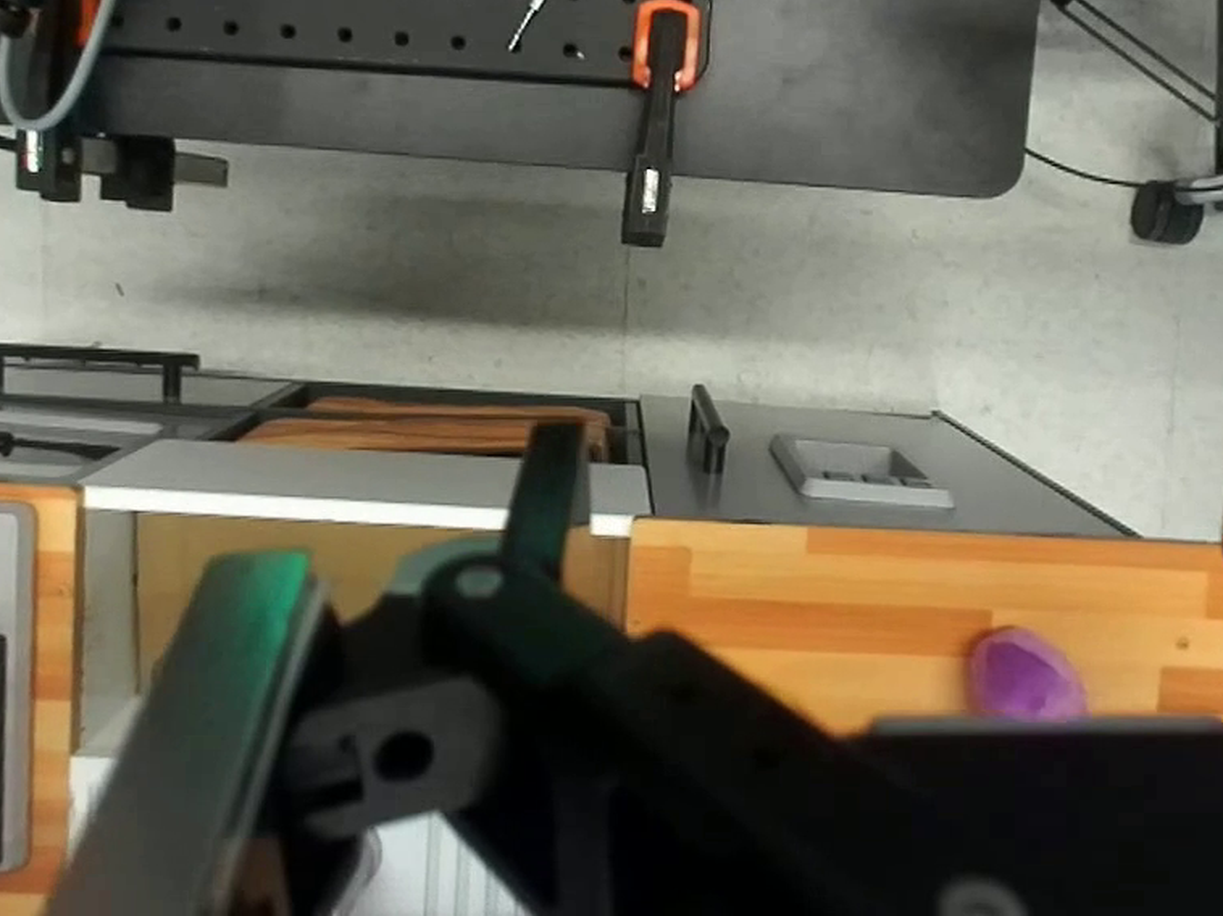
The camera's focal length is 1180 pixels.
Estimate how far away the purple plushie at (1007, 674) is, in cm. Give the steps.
Real size ≈ 6.2 cm
Opposite edges: (968, 674), (1076, 674)
Size in the image = 1076 - 968 = 108 px
Depth = focal length × real size / size in the image = 1180 × 6.2 / 108 = 67.7 cm
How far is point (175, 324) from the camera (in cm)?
123.1
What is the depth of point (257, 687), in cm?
9.7
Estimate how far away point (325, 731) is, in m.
0.106
